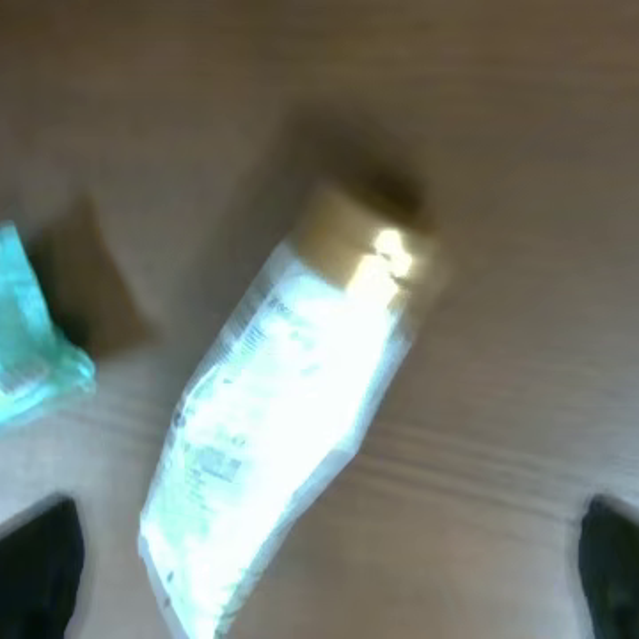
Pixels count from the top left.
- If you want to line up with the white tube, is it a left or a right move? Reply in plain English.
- In this image, the white tube sits on the gripper's left.
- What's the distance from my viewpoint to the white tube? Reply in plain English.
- The range from the camera to the white tube is 21 cm.
